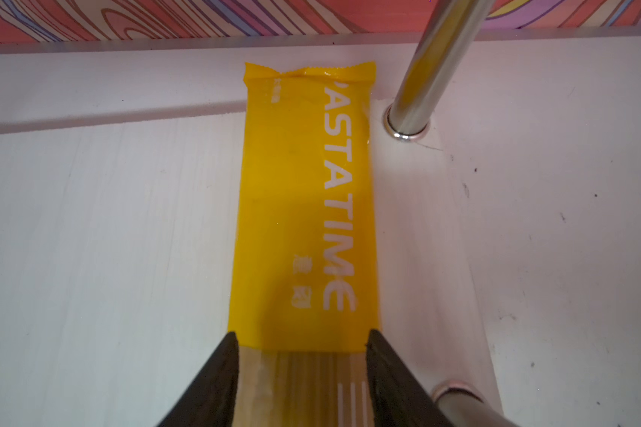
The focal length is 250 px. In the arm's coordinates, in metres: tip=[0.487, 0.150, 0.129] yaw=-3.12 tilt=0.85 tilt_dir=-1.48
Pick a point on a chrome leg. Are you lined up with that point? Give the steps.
Chrome leg: at (432, 53)
Spot straight below the gripper: (309, 333)
Gap right in the image ≈ 0.067 m
Gap up in the image ≈ 0.126 m
Image right, in the arm's axes = (cos(yaw), sin(yaw)) = (cos(-3.12), sin(-3.12)) = (-1.000, -0.022)
Image up, in the arm's axes = (-sin(yaw), cos(yaw)) = (0.022, -1.000)
Move = gap right · image right + gap up · image up = 0.067 · (-1.000, -0.022) + 0.126 · (0.022, -1.000) = (-0.064, -0.127) m
Target = tip + move = (0.487, 0.150) + (-0.064, -0.127) = (0.423, 0.023) m
Distance to move = √((-0.064)² + (-0.127)²) = 0.142 m
Lined up (within 0.02 m)? 0.142 ≥ 0.02, so no
